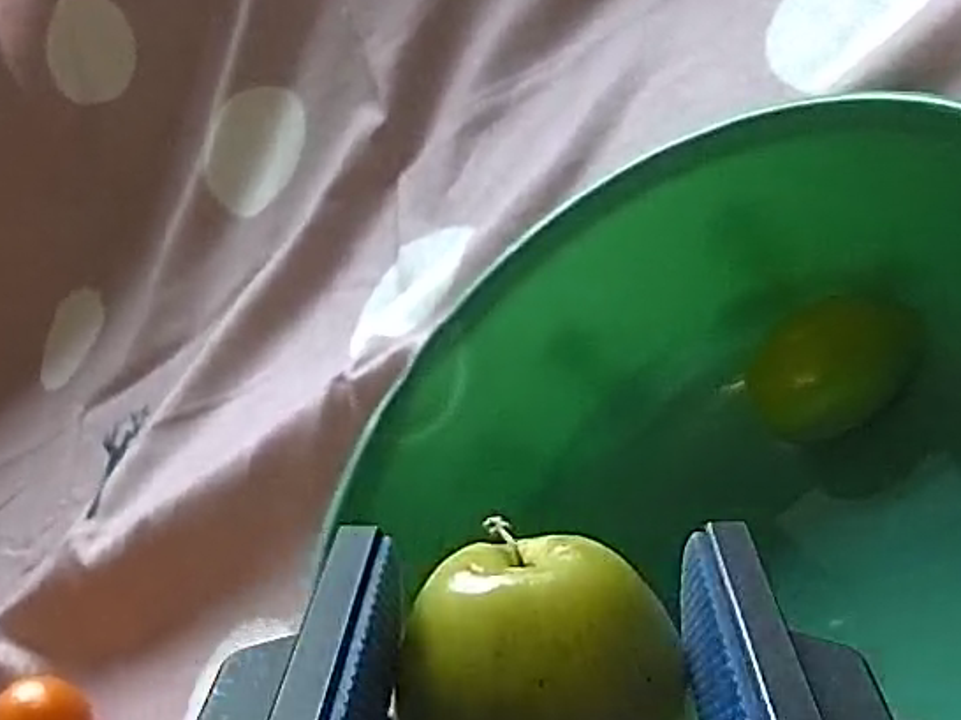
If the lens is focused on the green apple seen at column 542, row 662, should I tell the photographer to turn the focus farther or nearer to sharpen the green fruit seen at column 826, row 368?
farther
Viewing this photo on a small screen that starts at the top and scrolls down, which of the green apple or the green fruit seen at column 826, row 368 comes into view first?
the green fruit
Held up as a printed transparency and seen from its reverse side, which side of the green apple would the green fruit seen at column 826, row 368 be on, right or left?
left
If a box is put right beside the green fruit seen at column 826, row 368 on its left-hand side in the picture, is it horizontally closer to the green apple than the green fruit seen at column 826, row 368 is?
yes
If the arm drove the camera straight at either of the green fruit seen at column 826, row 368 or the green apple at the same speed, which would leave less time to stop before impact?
the green apple
